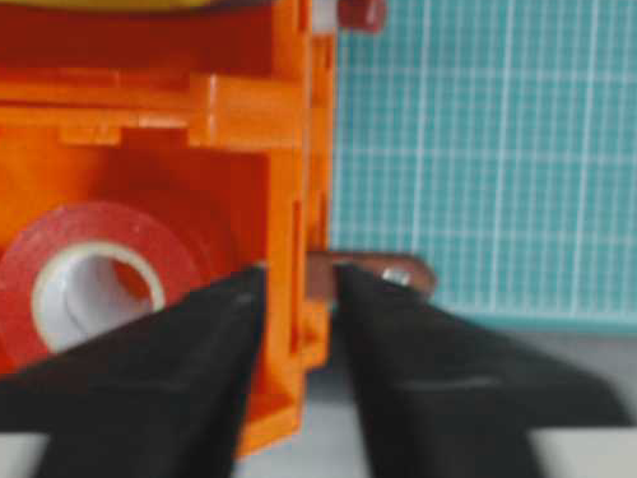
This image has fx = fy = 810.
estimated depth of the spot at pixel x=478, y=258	514mm
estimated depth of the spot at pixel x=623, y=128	497mm
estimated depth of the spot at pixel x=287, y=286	267mm
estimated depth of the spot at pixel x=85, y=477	67mm
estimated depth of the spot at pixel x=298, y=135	259mm
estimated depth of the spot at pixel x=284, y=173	261mm
